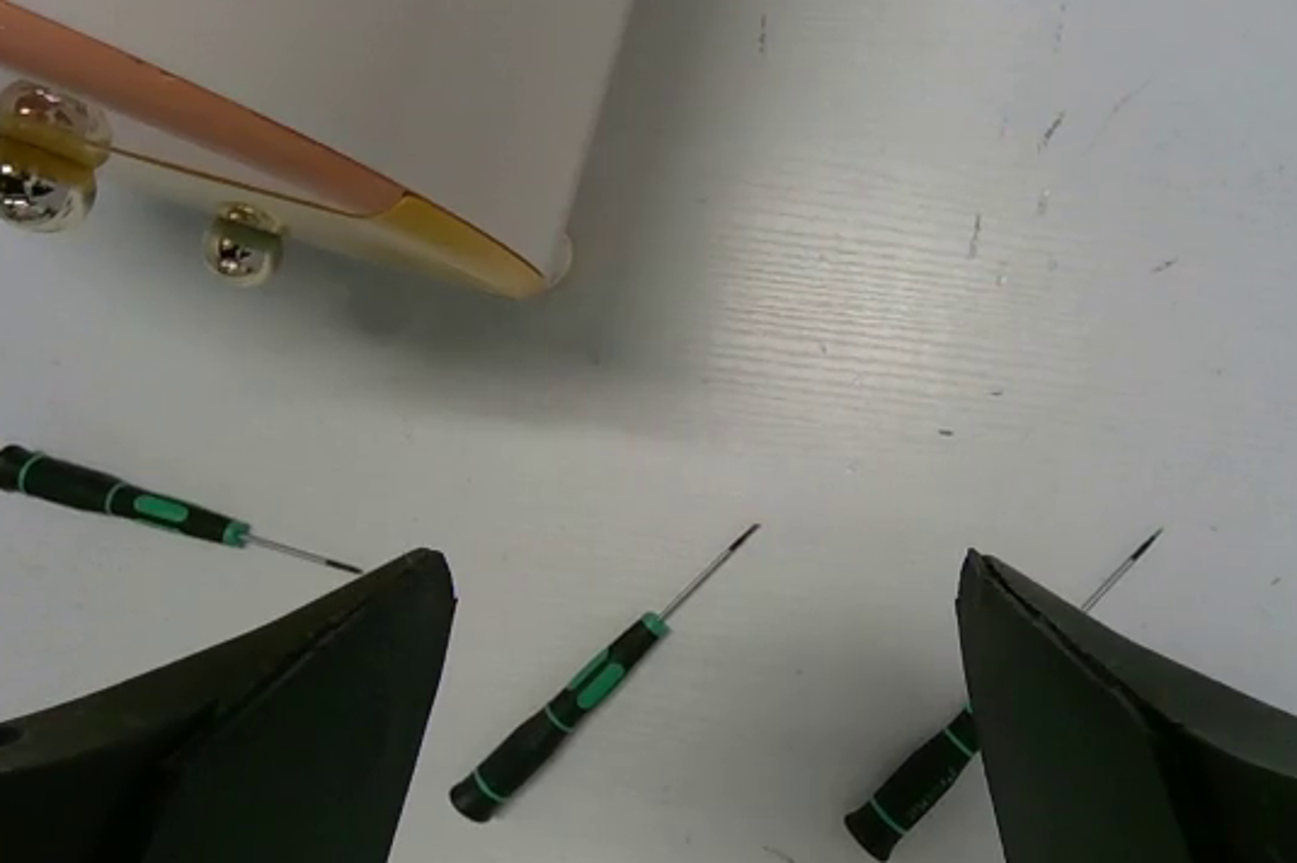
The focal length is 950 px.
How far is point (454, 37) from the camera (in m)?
0.172
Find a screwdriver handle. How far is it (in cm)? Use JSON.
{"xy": [932, 769], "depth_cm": 32.1}
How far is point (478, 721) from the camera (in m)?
0.350
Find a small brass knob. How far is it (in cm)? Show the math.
Pixel: (32, 187)
Opposite edges: (20, 227), (45, 151)
Size in pixels = √((45 − 20)² + (227 − 151)²) = 80 px
Physical size ≈ 1.9 cm
Depth = focal length × physical size ÷ size in pixels = 950 × 1.9 ÷ 80 = 22.6 cm
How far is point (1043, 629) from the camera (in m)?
0.111
